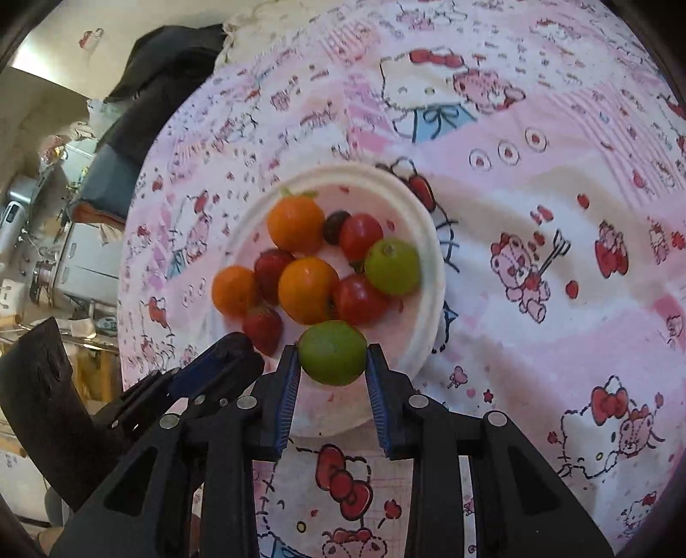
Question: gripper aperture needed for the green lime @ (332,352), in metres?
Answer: 0.030 m

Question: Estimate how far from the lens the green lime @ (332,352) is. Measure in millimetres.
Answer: 112 mm

